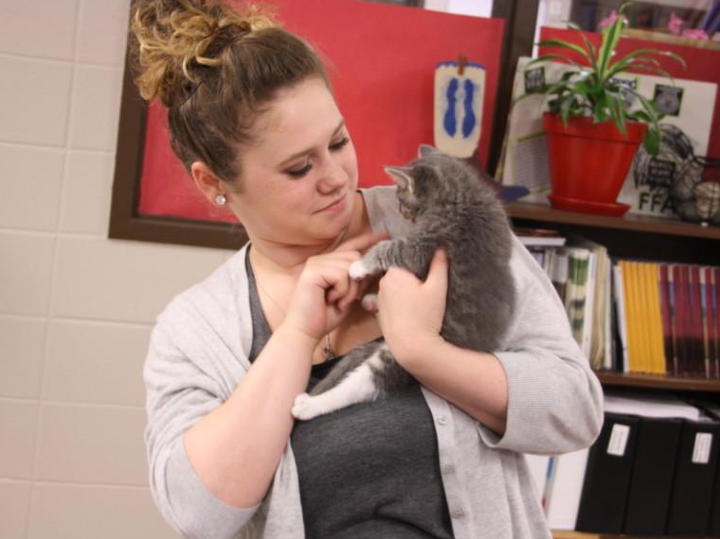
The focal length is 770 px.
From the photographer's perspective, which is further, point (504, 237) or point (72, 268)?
point (72, 268)

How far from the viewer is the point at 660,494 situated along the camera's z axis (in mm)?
2279

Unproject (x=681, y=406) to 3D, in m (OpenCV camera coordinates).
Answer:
(0.99, 0.42, 2.38)

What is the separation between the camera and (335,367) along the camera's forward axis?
132 cm

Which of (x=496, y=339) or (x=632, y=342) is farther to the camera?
(x=632, y=342)

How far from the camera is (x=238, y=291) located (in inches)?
53.1

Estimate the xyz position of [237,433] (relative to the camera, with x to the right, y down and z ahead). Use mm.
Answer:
(-179, 242, 1121)

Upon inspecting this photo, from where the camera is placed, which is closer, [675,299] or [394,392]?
[394,392]

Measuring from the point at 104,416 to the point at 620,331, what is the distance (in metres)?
1.63

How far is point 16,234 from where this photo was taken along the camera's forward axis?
233 cm

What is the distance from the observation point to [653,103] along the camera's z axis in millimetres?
2412

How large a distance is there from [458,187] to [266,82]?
1.36 feet

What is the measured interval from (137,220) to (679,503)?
1845mm

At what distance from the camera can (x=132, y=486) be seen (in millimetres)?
2465

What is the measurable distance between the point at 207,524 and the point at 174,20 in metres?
0.80

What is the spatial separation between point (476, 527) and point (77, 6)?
189 cm

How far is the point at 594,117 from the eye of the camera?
219 centimetres

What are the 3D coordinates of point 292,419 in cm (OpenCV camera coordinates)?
(-11, 23, 119)

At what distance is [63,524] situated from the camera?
2.46m

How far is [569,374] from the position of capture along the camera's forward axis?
1.22m

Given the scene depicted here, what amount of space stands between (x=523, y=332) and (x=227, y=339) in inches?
19.5
